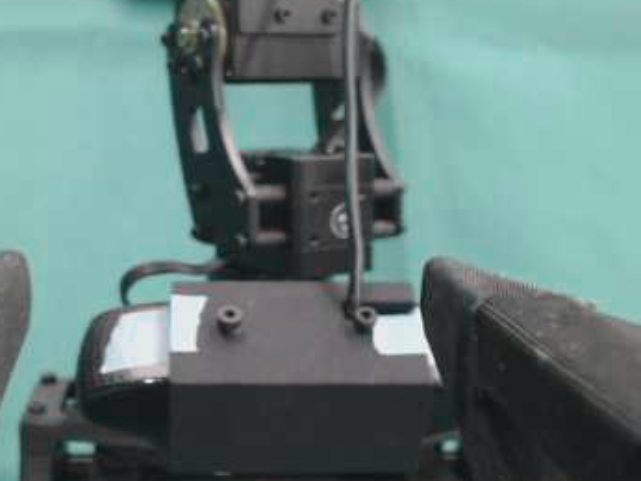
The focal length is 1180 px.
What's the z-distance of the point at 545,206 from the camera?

56.8 cm from the camera.

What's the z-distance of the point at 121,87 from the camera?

58.4 cm from the camera.

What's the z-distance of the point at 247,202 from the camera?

28.5 cm from the camera.

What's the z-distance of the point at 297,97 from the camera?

59.3 cm from the camera.

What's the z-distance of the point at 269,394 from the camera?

24.0 cm from the camera.

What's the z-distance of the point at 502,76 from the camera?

61.7 cm from the camera.

